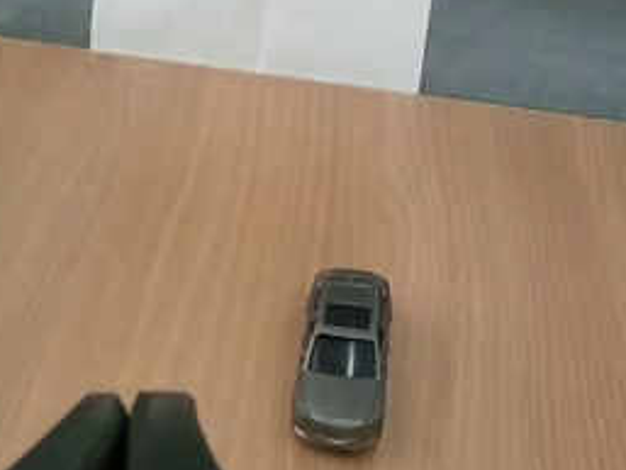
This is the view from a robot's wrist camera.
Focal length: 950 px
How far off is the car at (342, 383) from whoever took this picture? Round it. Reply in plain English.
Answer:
Looking through the camera, the car at (342, 383) is about 27 centimeters away.
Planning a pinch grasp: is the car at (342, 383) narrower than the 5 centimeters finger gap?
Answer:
yes
